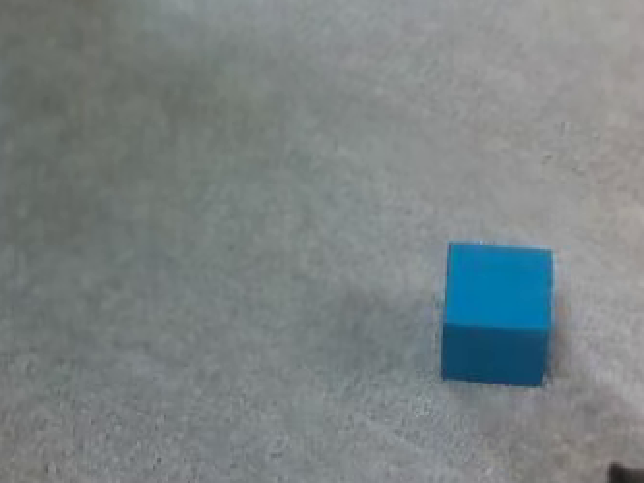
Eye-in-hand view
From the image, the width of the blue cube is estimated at 0.038 metres.
